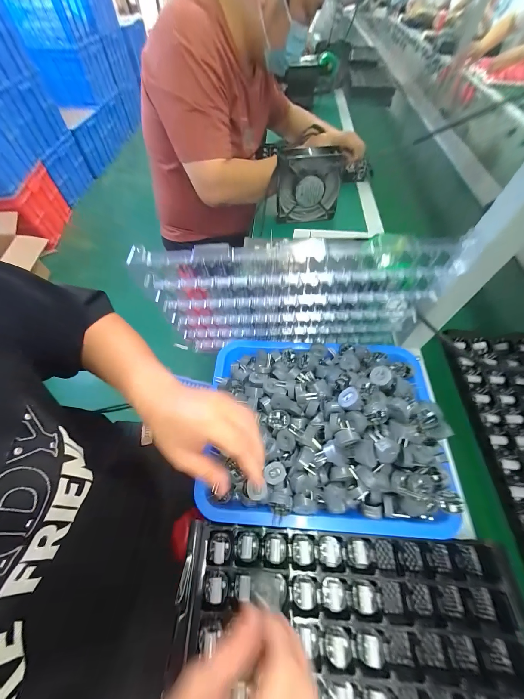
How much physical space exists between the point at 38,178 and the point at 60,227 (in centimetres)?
34.6

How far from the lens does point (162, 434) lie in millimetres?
271

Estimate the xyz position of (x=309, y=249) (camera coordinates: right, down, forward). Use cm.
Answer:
(5.0, -10.5, 26.5)

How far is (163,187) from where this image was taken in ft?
2.409

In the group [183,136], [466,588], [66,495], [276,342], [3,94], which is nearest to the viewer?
[66,495]

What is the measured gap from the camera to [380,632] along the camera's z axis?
0.845 ft

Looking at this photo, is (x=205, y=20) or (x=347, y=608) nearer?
(x=347, y=608)

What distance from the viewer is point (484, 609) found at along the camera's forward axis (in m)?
0.264

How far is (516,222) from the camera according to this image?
0.262 meters

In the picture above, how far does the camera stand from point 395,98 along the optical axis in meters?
1.269

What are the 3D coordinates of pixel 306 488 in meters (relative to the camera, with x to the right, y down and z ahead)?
(0.055, 0.174, 0.315)

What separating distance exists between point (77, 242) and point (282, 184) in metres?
1.848

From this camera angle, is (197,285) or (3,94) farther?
(3,94)

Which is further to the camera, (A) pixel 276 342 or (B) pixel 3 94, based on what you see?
(B) pixel 3 94

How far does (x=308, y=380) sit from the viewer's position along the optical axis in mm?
388

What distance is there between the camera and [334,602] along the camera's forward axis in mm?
277

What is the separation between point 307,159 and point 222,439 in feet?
2.041

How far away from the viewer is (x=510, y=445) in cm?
36.5

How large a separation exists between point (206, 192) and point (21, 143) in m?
1.940

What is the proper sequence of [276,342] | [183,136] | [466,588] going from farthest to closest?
[183,136] > [276,342] > [466,588]

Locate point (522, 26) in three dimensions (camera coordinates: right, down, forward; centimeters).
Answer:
(151.5, -187.5, 146.6)

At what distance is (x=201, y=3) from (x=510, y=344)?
0.851 m

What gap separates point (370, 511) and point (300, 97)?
1.514 meters
